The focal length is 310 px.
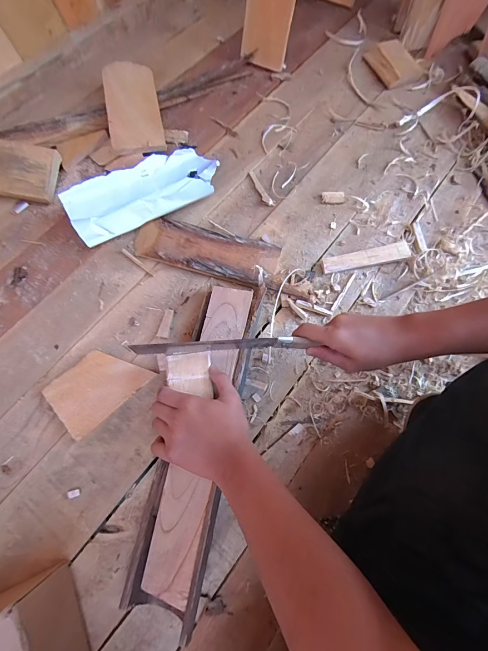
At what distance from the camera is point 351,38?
2.331 feet

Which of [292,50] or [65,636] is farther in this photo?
[292,50]

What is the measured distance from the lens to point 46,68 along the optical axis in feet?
2.03

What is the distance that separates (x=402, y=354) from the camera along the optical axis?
355 mm

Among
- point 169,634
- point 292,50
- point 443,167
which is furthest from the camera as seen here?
point 292,50

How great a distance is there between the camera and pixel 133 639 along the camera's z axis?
37.8 centimetres

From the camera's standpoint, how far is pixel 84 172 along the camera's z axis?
59.0cm

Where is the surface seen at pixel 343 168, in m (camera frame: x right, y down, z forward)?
(0.194, -0.306, 0.607)

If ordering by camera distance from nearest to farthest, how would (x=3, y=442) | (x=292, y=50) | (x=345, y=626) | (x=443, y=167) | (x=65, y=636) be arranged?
1. (x=345, y=626)
2. (x=65, y=636)
3. (x=3, y=442)
4. (x=443, y=167)
5. (x=292, y=50)

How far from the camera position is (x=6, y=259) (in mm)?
522

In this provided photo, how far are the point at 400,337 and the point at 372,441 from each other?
0.625 feet

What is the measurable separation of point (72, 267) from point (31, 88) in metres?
0.41

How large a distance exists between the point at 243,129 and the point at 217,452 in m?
0.61

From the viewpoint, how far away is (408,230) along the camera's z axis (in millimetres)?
557

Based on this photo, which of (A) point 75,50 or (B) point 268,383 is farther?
(A) point 75,50

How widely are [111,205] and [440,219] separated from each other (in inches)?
23.13

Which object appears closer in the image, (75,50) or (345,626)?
(345,626)

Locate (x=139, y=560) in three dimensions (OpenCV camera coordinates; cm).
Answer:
(-12.5, 28.2, 37.3)

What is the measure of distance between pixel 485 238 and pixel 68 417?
2.461 ft

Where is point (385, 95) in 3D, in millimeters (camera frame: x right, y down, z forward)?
(304, -494, 668)

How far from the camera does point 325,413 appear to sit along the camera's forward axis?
46.5 cm

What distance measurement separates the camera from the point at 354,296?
1.721 ft

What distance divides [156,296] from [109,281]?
0.08m
